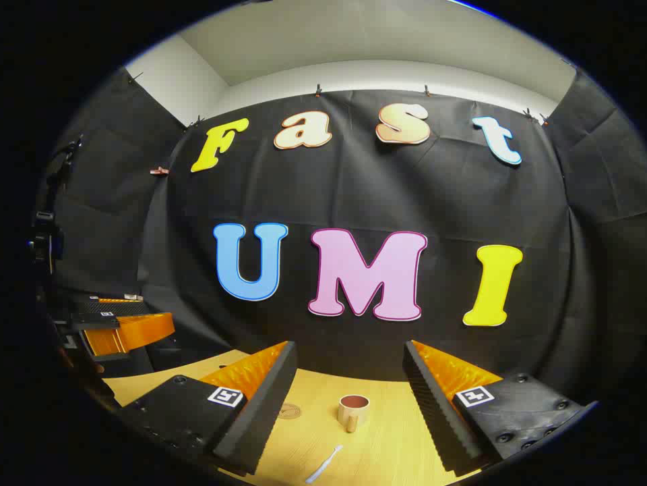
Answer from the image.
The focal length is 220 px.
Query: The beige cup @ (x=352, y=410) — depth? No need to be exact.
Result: 0.36 meters
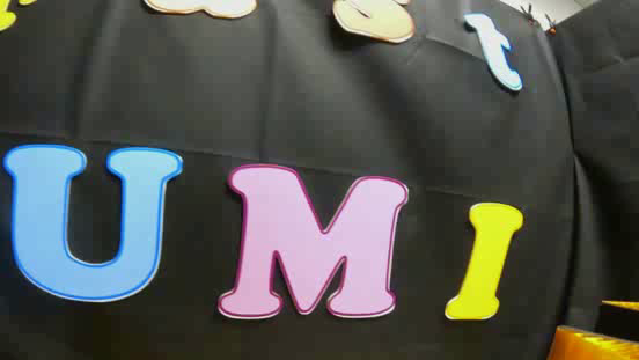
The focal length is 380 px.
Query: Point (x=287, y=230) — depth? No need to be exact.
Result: 0.67 meters
